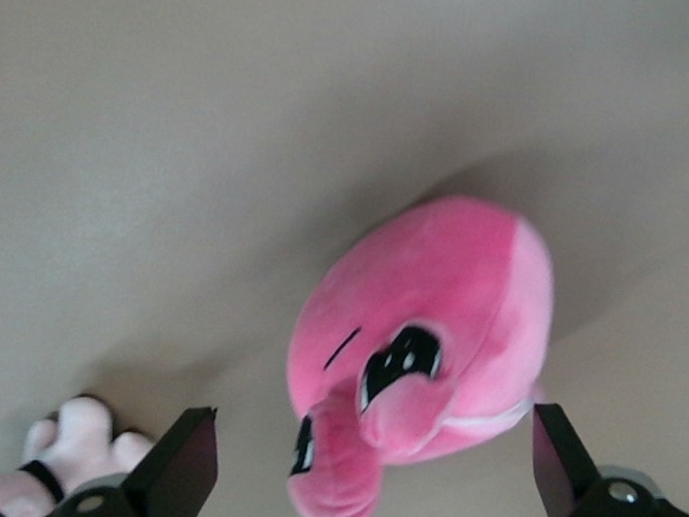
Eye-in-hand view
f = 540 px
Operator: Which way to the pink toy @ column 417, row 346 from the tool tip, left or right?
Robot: The lateral correction needed for the pink toy @ column 417, row 346 is to the right.
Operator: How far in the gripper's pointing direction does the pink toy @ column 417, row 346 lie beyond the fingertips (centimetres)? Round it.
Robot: The along-axis distance from the fingertips to the pink toy @ column 417, row 346 works out to 7 centimetres.
